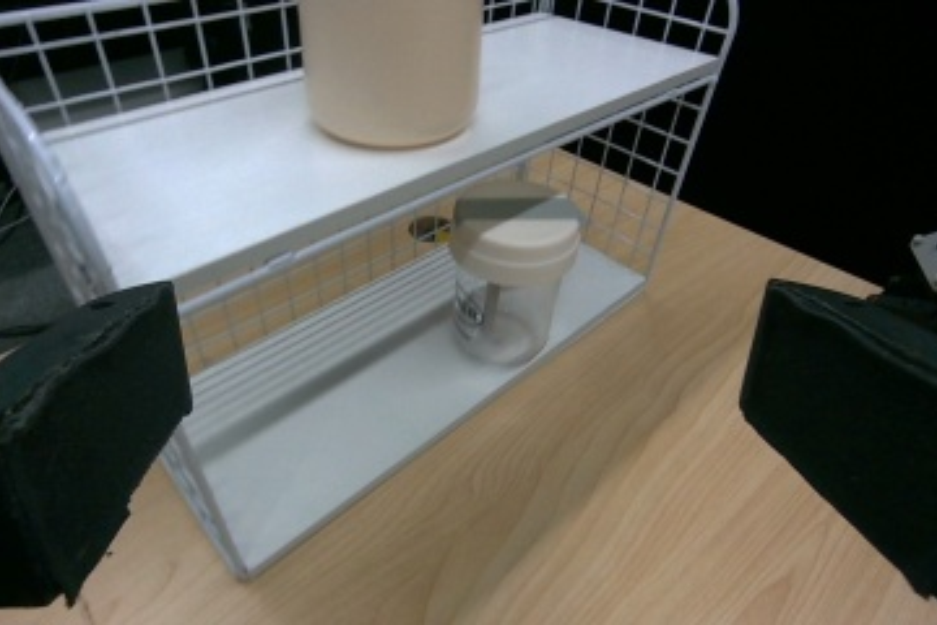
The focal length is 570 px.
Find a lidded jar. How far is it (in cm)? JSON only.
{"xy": [514, 274], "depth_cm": 33.9}
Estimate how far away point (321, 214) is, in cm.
21.6
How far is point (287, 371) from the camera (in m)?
0.405
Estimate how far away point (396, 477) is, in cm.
36.0
